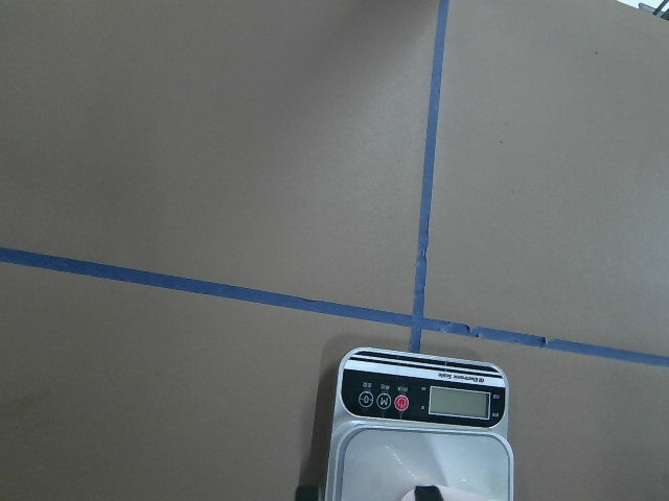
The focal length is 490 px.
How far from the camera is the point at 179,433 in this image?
349 millimetres

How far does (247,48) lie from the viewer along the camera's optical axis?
0.42 meters

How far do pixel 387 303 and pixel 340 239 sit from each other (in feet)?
0.22

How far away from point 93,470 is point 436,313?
285 mm

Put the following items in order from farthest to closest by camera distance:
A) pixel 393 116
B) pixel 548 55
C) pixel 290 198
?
pixel 548 55, pixel 393 116, pixel 290 198

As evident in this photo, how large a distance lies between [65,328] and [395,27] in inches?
15.11

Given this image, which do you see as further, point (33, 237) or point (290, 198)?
point (290, 198)

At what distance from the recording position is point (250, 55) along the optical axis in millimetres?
416

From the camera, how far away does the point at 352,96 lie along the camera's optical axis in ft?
1.43

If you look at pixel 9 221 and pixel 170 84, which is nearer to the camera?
pixel 9 221

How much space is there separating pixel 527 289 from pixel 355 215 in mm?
177

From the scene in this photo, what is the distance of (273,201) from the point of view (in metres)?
0.40

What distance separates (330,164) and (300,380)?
18.2 centimetres

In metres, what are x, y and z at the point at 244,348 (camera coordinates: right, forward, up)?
(-0.070, 0.372, -0.073)

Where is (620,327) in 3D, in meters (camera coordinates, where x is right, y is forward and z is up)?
(0.278, 0.472, -0.072)

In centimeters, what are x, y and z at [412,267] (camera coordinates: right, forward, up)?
(6.7, 42.3, -1.2)

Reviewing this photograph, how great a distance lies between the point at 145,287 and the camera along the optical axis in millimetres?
361

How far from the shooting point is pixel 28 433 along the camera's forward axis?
0.32m

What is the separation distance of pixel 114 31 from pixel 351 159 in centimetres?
21.7

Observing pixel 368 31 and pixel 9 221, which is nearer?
pixel 9 221

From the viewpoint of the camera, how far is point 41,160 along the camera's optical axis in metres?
0.36

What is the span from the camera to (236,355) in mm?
370

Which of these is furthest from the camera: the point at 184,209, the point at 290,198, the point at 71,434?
the point at 290,198
